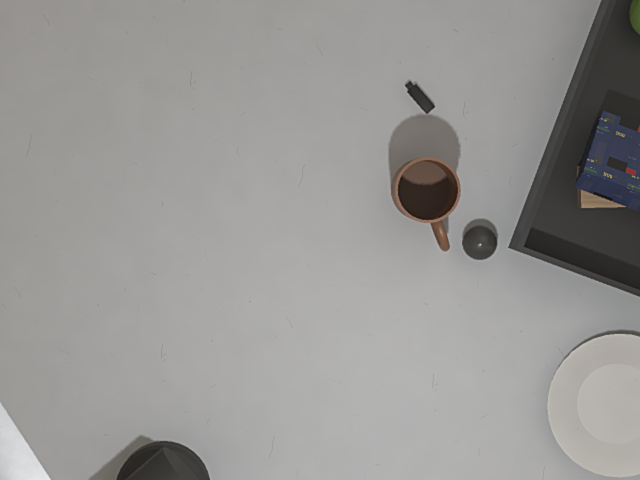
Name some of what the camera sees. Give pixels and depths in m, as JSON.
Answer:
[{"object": "mug", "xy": [427, 193], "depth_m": 1.947}, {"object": "ball", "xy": [479, 242], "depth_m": 1.913}]

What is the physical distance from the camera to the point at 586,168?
1853 millimetres

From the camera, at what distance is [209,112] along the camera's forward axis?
1.948 metres

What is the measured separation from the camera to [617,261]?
1951 millimetres

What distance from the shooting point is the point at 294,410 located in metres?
1.960

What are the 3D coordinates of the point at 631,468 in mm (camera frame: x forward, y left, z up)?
(1945, -355, -260)

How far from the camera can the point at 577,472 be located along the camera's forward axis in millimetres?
1962

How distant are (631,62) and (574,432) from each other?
1.401 feet

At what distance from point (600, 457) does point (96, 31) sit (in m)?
0.753

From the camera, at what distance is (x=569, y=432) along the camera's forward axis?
1.948 meters

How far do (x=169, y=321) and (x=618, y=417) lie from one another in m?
0.526

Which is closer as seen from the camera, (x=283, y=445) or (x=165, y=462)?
(x=165, y=462)

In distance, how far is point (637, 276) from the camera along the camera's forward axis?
1.951m

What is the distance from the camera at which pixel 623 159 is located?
6.119 ft

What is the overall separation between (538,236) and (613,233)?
0.086m

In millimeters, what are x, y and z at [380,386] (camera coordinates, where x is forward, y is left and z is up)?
(1959, -69, -168)
